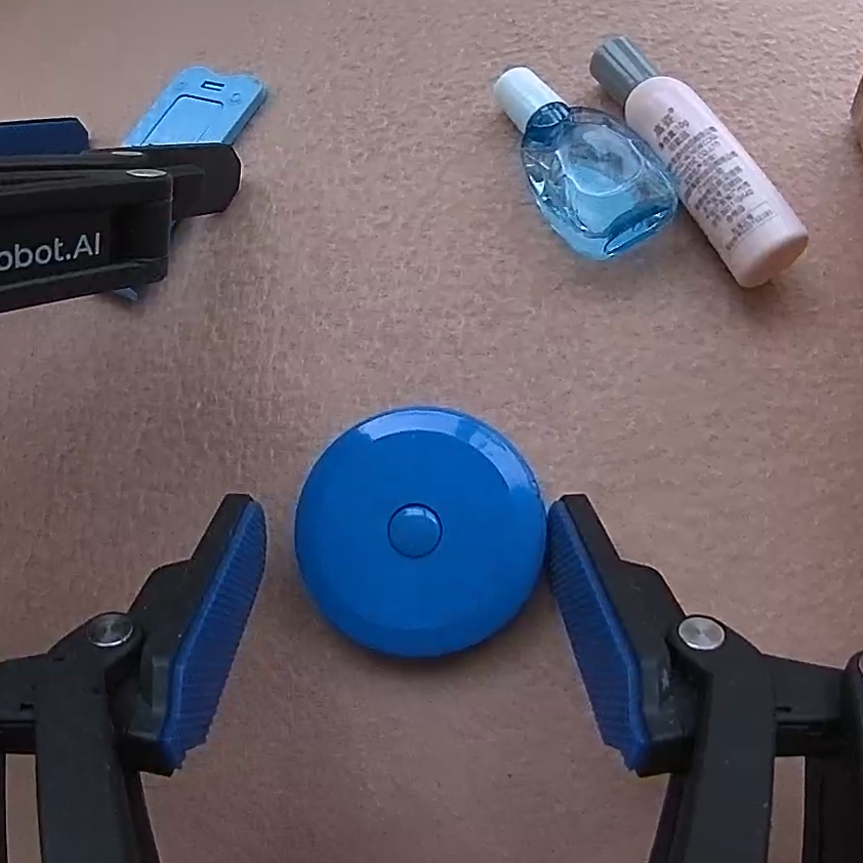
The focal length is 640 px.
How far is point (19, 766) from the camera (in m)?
0.126
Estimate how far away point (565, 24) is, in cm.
16.8
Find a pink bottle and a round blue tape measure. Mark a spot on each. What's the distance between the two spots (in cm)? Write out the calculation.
Pink bottle: pixel (733, 200), depth ≈ 12.1 cm
Round blue tape measure: pixel (419, 510), depth ≈ 11.6 cm
Gap across the image ≈ 9.2 cm
Depth gap = 12.1 - 11.6 = 0.5 cm
Straight-line distance = √(gap across the image² + depth gap²) = √(9.2² + 0.5²) = 9.2 cm
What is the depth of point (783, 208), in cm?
11.6
